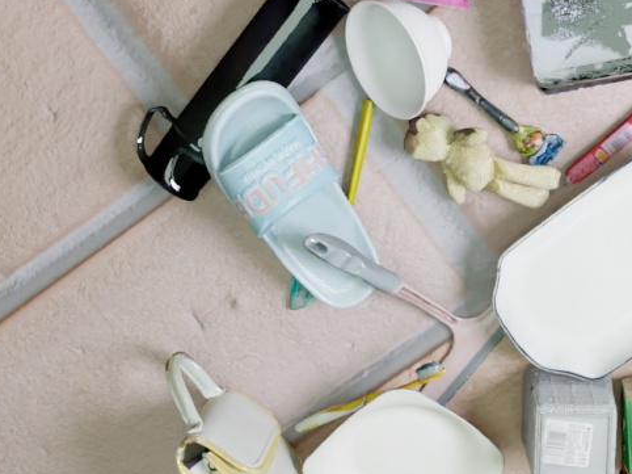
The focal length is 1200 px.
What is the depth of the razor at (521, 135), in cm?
117.8
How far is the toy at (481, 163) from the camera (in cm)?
116.4
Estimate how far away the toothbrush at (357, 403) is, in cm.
118.7
